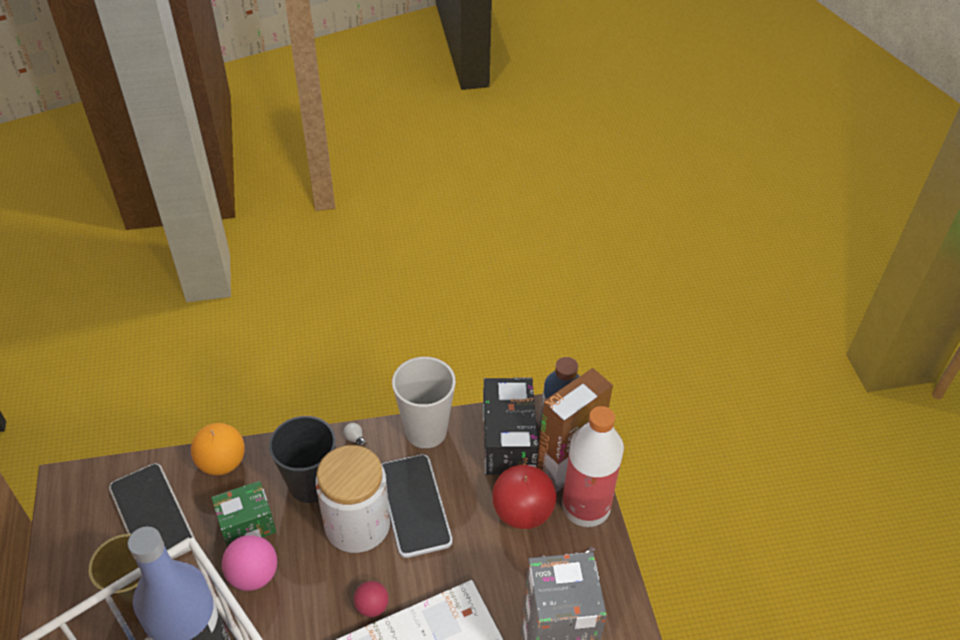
In the real scene, the box at (244, 513) and the ball at (371, 599) are separated by 0.20 m, point to point.
Checking the point at (364, 410) against the ball at (371, 599), the one with less depth is the ball at (371, 599).
A string stretched from the cup at (424, 390) to the point at (574, 489) would measure 0.26 m.
Of the point at (950, 80) and the box at (244, 513), the more remote from the camera is the point at (950, 80).
